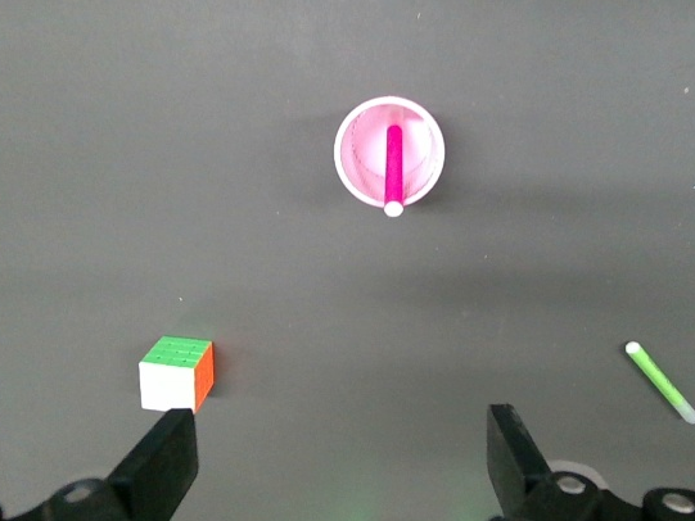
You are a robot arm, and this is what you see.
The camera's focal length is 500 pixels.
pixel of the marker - [392, 167]
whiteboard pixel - Not visible
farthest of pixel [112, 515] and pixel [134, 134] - Pixel [134, 134]
